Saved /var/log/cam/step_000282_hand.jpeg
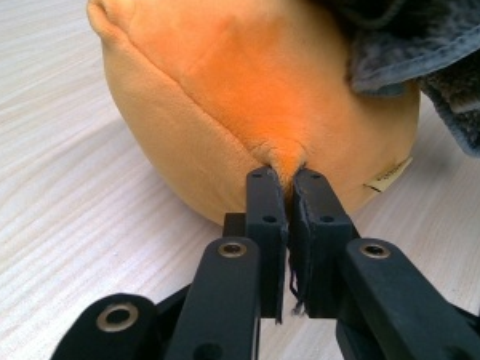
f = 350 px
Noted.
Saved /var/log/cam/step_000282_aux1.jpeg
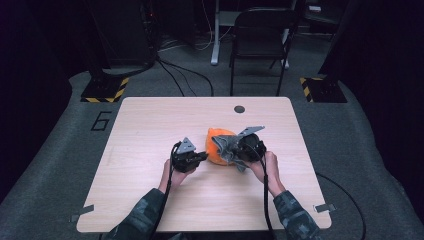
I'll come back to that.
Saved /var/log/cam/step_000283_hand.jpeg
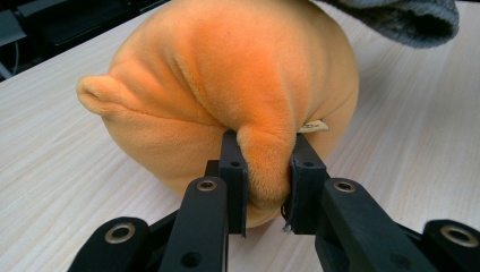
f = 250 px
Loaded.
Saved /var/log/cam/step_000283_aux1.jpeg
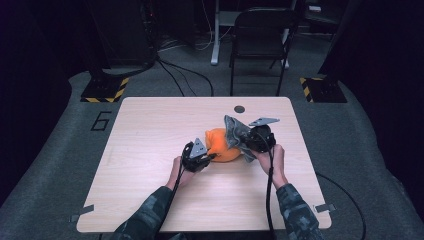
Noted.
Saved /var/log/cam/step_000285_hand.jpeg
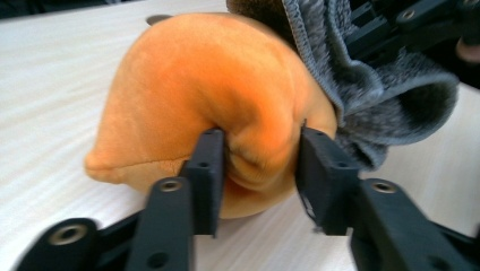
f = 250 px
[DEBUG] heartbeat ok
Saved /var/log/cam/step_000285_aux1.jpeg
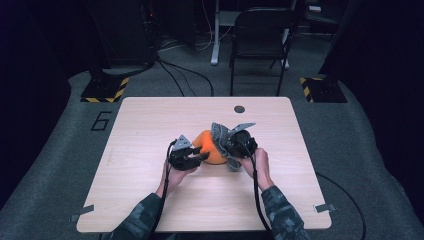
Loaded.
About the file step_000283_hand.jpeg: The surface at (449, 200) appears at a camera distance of 0.142 m.
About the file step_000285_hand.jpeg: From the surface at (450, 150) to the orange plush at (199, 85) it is 0.288 m.
